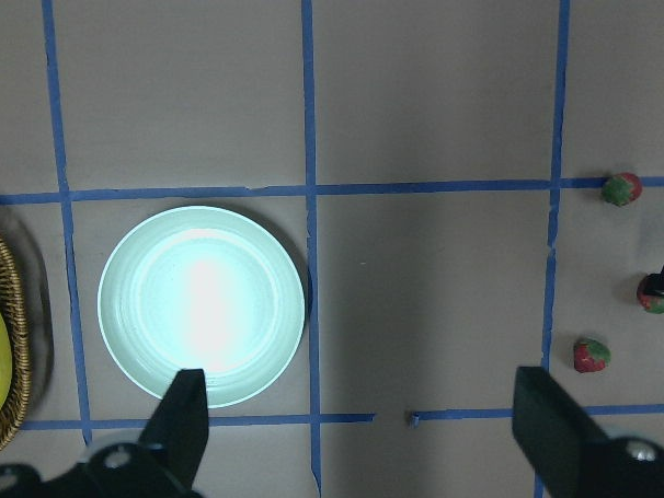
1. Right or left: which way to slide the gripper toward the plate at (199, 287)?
left
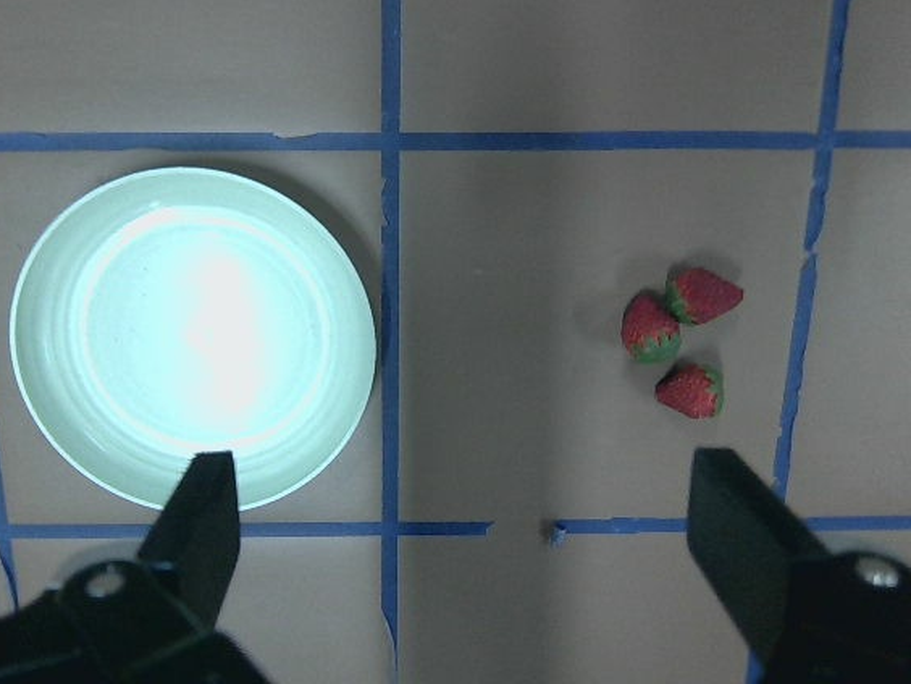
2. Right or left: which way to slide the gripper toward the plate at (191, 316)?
left
